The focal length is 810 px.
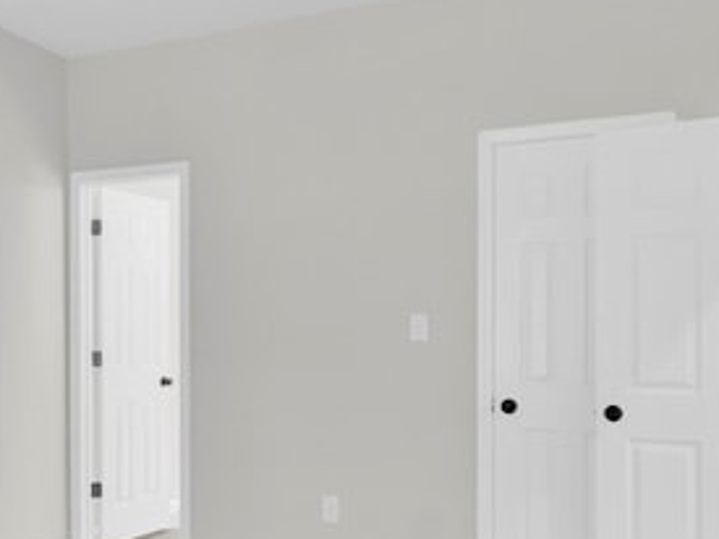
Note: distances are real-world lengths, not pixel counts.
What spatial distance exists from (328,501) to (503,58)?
211 cm

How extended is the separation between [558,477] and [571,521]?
0.19 m

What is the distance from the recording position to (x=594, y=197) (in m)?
3.50

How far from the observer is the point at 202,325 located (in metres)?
4.06

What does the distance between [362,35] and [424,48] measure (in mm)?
306

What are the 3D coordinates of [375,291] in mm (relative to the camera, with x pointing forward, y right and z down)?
(3799, 56, 112)

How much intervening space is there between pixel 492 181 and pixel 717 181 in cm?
84

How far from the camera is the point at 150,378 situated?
15.9 ft

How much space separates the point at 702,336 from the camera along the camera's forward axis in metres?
3.27

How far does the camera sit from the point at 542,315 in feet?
11.8

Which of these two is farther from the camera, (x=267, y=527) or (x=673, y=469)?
(x=267, y=527)

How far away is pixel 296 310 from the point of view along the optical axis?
3.91 meters

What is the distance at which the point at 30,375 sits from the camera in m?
4.01

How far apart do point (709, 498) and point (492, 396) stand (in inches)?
34.8

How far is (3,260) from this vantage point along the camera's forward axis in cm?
387

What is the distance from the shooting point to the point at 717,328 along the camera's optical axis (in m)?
3.25

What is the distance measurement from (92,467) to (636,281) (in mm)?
2891

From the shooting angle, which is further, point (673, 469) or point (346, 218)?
point (346, 218)

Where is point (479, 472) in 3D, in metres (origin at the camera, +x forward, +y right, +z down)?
(3.57, 0.51, 0.88)

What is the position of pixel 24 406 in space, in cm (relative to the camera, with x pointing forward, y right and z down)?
(395, -173, 71)
